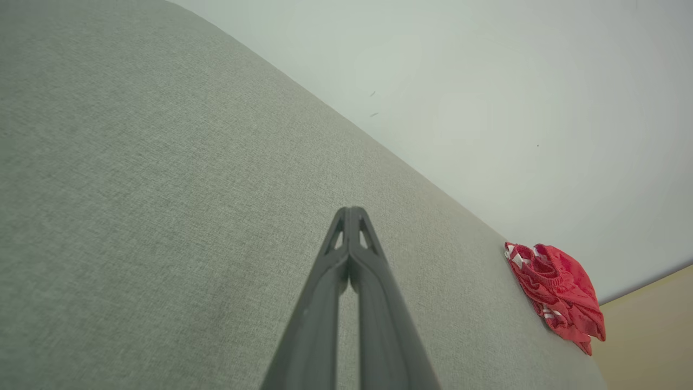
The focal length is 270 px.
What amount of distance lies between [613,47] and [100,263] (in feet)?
2.769

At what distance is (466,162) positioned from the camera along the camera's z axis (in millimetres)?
670

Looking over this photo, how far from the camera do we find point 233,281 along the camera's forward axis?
171mm

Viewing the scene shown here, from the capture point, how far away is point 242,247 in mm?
188

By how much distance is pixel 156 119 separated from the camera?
0.206 m

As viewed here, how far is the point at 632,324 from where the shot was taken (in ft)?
2.907

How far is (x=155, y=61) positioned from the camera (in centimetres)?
24.9

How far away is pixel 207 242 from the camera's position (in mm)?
174

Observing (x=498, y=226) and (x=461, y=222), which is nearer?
(x=461, y=222)

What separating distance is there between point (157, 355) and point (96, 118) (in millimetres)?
169

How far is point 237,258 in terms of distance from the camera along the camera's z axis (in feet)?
0.596

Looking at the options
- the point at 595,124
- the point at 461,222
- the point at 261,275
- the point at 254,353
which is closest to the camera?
the point at 254,353

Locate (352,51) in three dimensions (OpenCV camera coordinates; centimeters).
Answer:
(0.7, -31.9, 52.9)

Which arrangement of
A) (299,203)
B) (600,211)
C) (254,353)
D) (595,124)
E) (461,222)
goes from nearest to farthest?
1. (254,353)
2. (299,203)
3. (461,222)
4. (595,124)
5. (600,211)

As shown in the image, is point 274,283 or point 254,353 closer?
point 254,353

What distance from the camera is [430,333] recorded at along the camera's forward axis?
25.2cm

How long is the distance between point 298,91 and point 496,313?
43.5 cm

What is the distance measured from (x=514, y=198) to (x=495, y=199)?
5.3cm

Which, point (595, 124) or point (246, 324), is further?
point (595, 124)

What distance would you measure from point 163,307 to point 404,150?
60.5cm

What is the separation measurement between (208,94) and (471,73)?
20.52 inches

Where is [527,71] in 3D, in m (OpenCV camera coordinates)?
(0.378, -0.285, 0.534)

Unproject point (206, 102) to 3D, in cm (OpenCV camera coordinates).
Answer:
(-14.3, -10.3, 25.5)
